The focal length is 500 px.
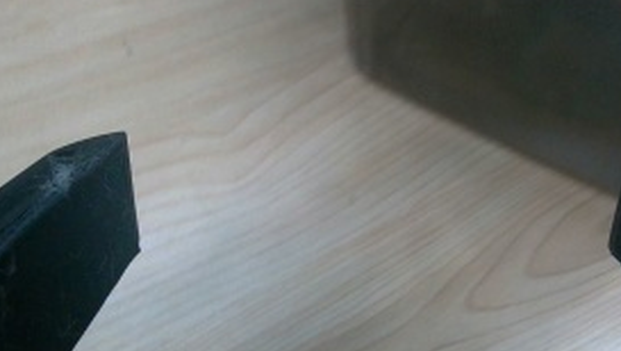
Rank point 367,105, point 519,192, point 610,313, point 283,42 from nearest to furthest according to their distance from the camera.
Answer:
point 610,313 → point 519,192 → point 367,105 → point 283,42

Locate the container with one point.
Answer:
(574, 58)

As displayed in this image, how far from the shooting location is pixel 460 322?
187 millimetres

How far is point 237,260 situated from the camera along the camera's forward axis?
0.665ft

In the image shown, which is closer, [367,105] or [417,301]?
[417,301]

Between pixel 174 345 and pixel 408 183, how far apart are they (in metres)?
0.113

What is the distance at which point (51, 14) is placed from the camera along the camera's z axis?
27.2 centimetres

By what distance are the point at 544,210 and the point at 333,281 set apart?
94mm

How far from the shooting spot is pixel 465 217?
0.206 m

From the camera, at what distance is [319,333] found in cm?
18.9

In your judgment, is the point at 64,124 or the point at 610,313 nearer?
the point at 610,313

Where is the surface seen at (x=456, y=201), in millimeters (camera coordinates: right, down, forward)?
(62, 11, 209)

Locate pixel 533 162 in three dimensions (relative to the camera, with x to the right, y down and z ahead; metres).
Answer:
(0.099, -0.006, 0.216)

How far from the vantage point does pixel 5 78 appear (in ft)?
0.826

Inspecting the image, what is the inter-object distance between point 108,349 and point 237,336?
0.157ft

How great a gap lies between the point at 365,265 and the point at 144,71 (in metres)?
0.147

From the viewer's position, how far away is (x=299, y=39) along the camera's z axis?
25.6 centimetres

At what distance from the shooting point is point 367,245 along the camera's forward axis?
20.3 cm
